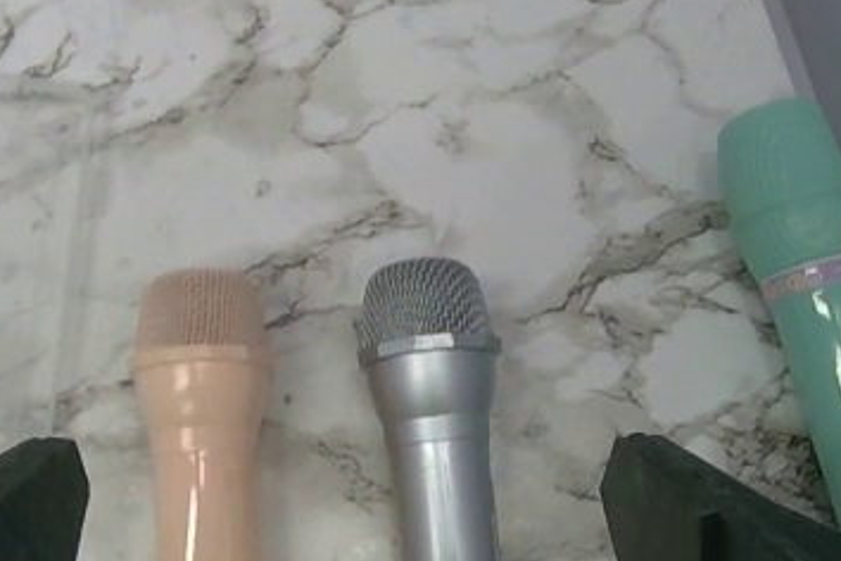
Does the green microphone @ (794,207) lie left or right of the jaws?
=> right
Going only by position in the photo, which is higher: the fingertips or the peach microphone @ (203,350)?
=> The peach microphone @ (203,350)
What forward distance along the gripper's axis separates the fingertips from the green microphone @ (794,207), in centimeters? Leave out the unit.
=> 16.5
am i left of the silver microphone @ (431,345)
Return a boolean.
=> True
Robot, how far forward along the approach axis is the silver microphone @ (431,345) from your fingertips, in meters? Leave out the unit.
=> 0.113
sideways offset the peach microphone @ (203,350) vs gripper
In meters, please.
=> 0.051 to the left
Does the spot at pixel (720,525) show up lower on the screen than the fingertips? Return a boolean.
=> True
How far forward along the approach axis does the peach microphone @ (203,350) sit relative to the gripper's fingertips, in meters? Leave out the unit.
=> 0.112
